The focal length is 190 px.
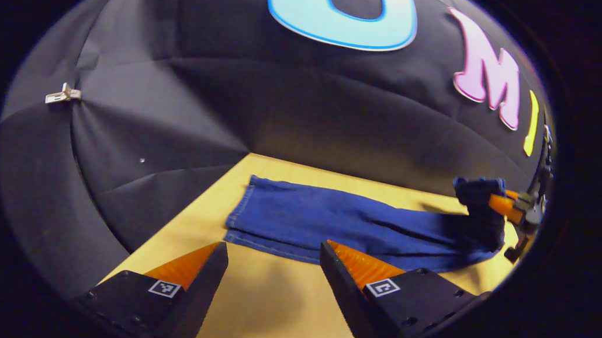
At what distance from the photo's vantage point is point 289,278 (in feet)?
0.724

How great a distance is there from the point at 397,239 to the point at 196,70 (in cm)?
59.0

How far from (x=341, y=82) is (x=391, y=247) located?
361 mm

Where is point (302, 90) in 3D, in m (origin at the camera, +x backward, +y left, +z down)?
(-0.360, -0.007, -0.186)

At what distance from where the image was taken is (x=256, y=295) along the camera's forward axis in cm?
18.5

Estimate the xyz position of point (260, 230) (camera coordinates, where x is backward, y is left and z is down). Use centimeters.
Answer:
(-27.5, 6.1, 11.1)

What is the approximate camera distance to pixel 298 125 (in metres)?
0.438

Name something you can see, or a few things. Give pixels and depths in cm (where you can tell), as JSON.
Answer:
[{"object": "cuffs", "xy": [239, 222], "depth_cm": 27.5}, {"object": "table", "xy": [263, 309]}]

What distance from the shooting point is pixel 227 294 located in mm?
174

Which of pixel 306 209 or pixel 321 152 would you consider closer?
pixel 306 209

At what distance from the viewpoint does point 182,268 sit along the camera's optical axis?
0.283 feet

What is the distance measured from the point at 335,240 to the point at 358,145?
273 millimetres

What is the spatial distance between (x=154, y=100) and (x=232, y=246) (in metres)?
0.428

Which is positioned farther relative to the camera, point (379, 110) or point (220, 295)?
point (379, 110)

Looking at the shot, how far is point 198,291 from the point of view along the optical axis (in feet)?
0.230

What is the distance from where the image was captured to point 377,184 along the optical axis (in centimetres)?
53.2

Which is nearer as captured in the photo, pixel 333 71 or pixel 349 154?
pixel 333 71

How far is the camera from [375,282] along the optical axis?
3.04 inches
